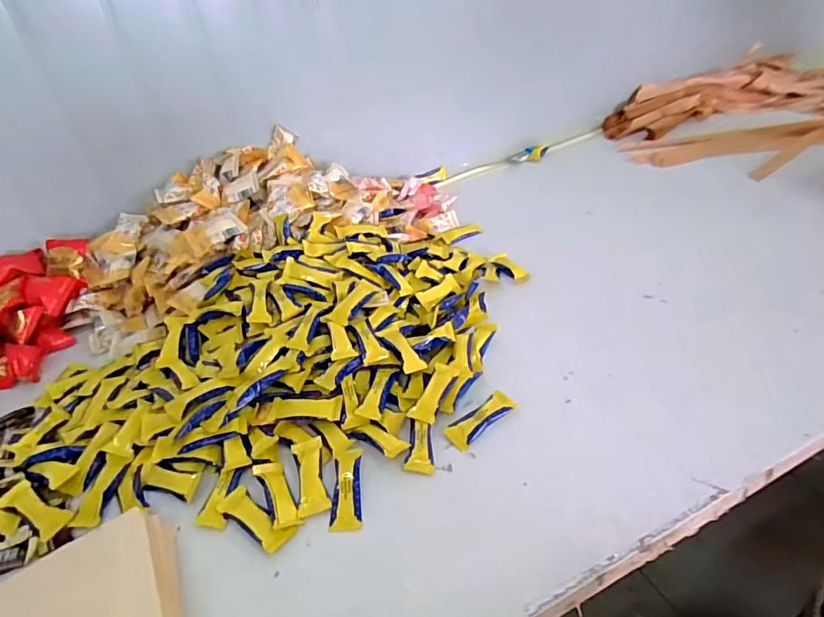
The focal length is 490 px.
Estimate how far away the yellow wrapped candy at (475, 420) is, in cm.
44.2
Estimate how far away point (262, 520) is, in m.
0.382
